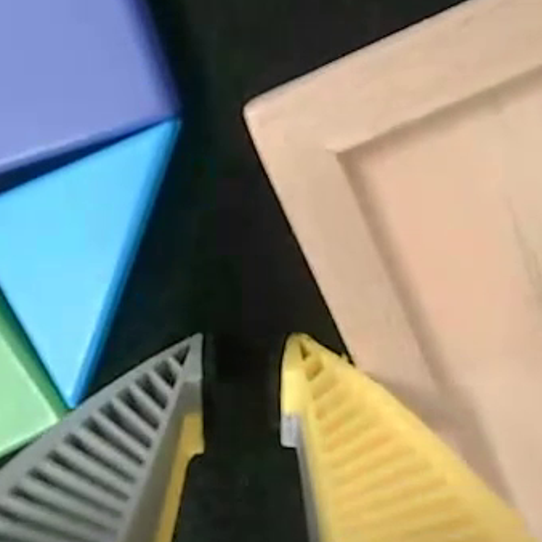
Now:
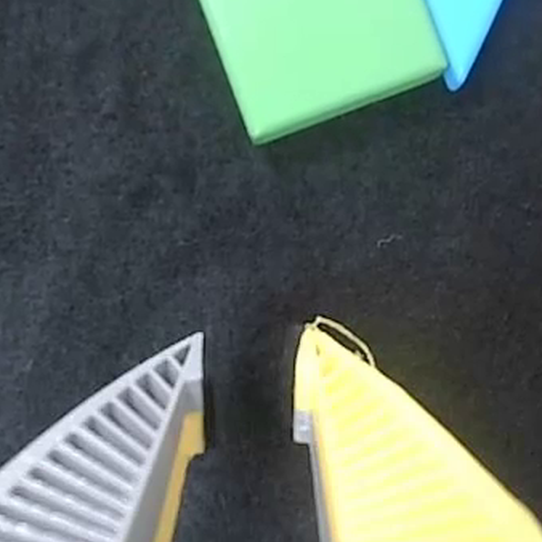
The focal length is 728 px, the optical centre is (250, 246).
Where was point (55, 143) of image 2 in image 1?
out of view
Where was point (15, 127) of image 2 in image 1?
out of view
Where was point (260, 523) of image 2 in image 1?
out of view
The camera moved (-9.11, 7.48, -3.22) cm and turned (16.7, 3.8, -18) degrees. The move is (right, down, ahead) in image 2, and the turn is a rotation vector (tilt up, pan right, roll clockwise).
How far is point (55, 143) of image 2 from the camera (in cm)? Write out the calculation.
Same point in image 1: out of view, so can't triangulate
Depth by eye ~ 13.0 cm
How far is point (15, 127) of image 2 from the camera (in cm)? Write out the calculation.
Same point in image 1: out of view, so can't triangulate
Depth by eye ~ 13.0 cm
